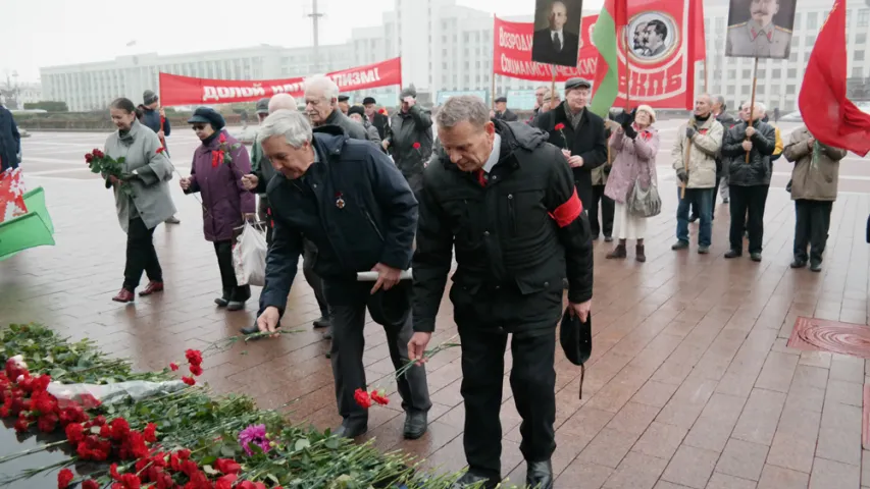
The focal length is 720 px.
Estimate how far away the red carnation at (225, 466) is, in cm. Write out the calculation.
Opposite edges: (213, 465), (241, 467)
Actual span ≈ 10.5 cm
Span in the image = sqrt((241 - 213)^2 + (467 - 465)^2) = 28 px
Distance from the camera = focal length * actual span / span in the image = 720 * 10.5 / 28 = 270.0 cm
